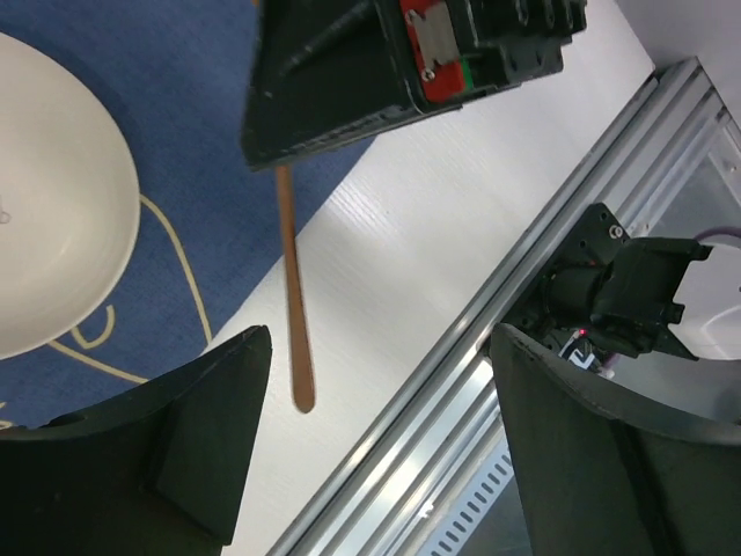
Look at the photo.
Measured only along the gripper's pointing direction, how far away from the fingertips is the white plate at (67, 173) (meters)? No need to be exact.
about 0.16 m
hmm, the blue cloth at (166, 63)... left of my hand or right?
left
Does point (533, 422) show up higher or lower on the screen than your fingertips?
lower
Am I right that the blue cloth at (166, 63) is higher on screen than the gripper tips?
yes
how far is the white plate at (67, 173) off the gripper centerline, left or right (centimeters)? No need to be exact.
20 cm left
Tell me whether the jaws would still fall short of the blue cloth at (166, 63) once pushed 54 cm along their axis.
no
